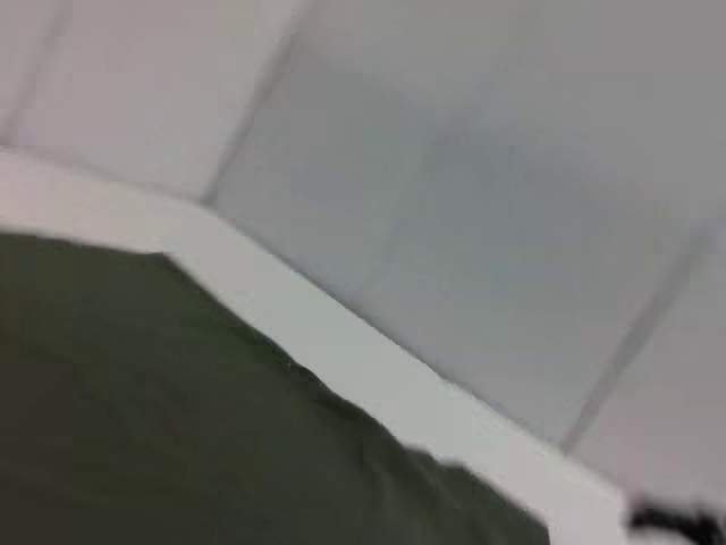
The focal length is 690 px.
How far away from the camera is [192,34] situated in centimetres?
101.5

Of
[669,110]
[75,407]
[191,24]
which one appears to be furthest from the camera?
[191,24]

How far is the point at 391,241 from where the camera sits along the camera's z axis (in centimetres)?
100.1

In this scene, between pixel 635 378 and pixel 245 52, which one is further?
pixel 245 52

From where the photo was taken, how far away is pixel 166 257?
808 mm

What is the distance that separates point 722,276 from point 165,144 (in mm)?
793

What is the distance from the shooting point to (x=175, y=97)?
104.9cm

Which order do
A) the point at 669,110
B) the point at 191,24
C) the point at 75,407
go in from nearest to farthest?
the point at 75,407
the point at 669,110
the point at 191,24

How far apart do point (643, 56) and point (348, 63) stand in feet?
1.40

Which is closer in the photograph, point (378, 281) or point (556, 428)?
point (556, 428)

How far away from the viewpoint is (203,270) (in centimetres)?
85.4

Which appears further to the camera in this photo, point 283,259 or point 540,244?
point 283,259

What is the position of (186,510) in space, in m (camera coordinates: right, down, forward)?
(-0.099, 0.136, 0.408)

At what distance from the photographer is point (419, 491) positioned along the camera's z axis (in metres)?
0.57

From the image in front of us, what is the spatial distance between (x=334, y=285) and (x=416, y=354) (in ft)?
0.57

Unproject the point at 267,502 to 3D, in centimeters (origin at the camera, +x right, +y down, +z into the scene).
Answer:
(-5.7, 14.7, 45.2)

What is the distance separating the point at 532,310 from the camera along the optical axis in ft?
2.90

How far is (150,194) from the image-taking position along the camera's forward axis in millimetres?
1076

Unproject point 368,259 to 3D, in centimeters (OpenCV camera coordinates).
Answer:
(1.9, -2.7, 102.1)

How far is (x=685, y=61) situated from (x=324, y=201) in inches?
20.49

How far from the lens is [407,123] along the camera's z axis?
39.38 inches

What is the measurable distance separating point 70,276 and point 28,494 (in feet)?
1.01

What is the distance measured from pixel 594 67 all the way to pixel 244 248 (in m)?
0.55
